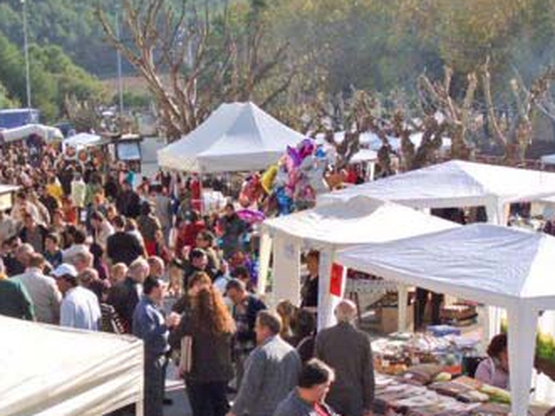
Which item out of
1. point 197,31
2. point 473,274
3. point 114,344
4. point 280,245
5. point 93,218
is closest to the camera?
point 114,344

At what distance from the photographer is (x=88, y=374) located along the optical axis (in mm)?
5831

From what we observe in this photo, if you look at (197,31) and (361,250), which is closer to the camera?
(361,250)

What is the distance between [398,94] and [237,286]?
1625 inches

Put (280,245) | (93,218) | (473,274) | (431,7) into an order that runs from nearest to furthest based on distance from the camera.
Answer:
1. (473,274)
2. (280,245)
3. (93,218)
4. (431,7)

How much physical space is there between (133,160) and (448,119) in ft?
44.2

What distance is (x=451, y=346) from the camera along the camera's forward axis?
10820 millimetres

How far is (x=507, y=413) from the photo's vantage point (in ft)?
27.8

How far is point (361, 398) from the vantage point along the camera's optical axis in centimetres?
836

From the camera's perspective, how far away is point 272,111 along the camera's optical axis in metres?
47.5

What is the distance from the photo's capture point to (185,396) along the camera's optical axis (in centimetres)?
1183

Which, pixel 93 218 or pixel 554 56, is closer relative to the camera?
pixel 93 218

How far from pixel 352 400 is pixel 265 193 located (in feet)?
36.0

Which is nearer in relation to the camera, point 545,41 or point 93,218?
point 93,218

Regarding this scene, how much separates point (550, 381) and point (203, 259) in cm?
405

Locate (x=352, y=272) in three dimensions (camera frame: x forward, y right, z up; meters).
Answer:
(14.37, 0.96, -0.82)

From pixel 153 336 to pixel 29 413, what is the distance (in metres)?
4.51

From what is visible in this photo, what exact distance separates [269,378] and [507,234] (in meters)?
2.31

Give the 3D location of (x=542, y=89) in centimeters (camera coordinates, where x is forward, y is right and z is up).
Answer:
(2409, 563, 252)

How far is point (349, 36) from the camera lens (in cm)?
5849

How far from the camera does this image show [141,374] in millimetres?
6319

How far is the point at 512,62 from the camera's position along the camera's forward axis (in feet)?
147

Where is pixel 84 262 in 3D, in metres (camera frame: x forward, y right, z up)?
(12.11, -2.09, -0.59)
